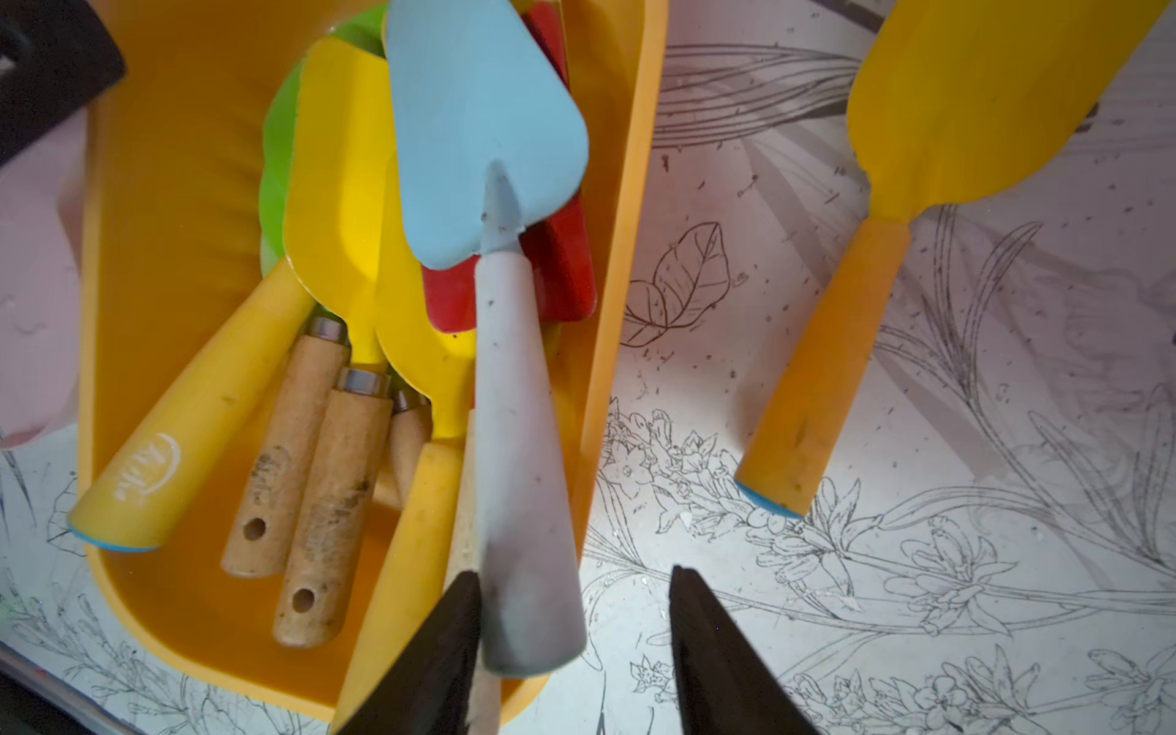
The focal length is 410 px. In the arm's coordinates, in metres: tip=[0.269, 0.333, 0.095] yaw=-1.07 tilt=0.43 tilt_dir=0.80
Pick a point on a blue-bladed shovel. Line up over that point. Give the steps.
Blue-bladed shovel: at (484, 127)
Where the gripper would land: (580, 596)
Error right in the picture ≈ -0.033 m
Error up in the picture ≈ 0.111 m
Picture right, in the arm's axes = (cos(yaw), sin(yaw)) = (cos(-1.07), sin(-1.07)) = (0.480, -0.877)
Picture up, in the arm's axes = (-sin(yaw), cos(yaw)) = (0.877, 0.480)
Move = error right × picture right + error up × picture up = -0.033 × (0.480, -0.877) + 0.111 × (0.877, 0.480) = (0.082, 0.082) m
Target = tip + move = (0.269, 0.333) + (0.082, 0.082) = (0.351, 0.415) m
Distance to move = √(0.082² + 0.082²) = 0.116 m
Lined up before moving (within 0.02 m)? 0.116 ≥ 0.02, so no
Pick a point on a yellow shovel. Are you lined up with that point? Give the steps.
Yellow shovel: at (827, 381)
Where the gripper would land: (580, 596)
Error right in the picture ≈ 0.076 m
Error up in the picture ≈ 0.041 m
Picture right, in the arm's axes = (cos(yaw), sin(yaw)) = (cos(-1.07), sin(-1.07)) = (0.480, -0.877)
Picture up, in the arm's axes = (-sin(yaw), cos(yaw)) = (0.877, 0.480)
Move = error right × picture right + error up × picture up = 0.076 × (0.480, -0.877) + 0.041 × (0.877, 0.480) = (0.072, -0.047) m
Target = tip + move = (0.269, 0.333) + (0.072, -0.047) = (0.341, 0.286) m
Distance to move = √(0.072² + (-0.047)²) = 0.086 m
Lined up (within 0.02 m)? 0.086 ≥ 0.02, so no
